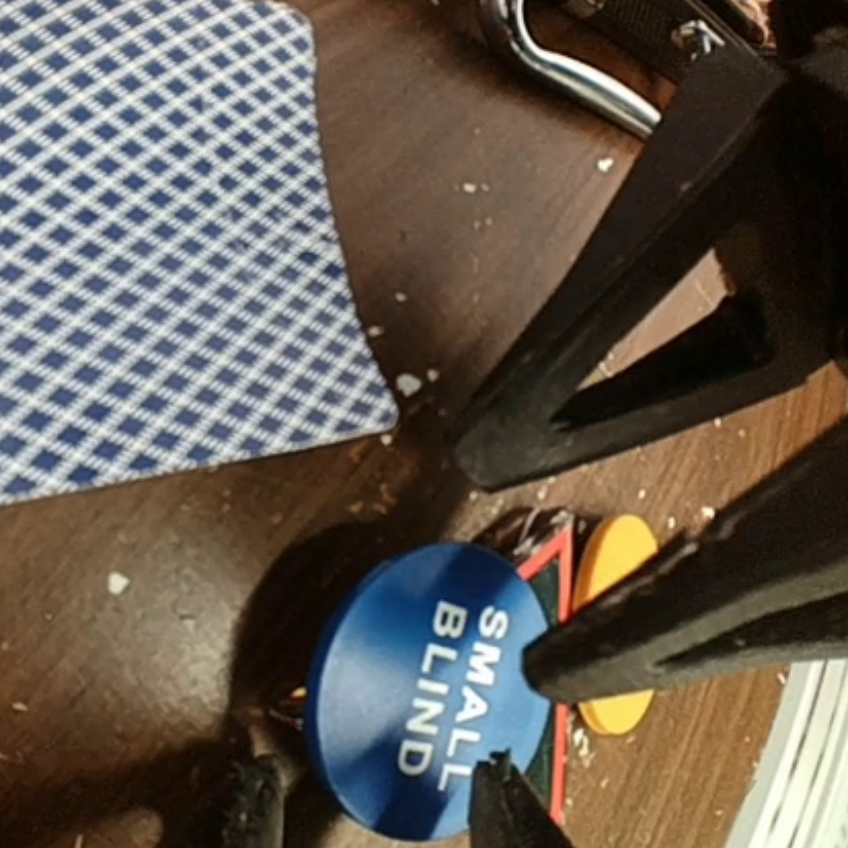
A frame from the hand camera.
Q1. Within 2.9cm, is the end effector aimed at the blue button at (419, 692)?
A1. Yes.

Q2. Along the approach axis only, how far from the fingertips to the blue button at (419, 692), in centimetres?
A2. 1.0

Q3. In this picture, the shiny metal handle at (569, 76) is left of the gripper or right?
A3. right

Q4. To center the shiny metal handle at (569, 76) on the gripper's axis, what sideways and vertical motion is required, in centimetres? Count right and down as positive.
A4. (5.0, -10.5)

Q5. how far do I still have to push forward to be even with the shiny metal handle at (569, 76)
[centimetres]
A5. 12.2

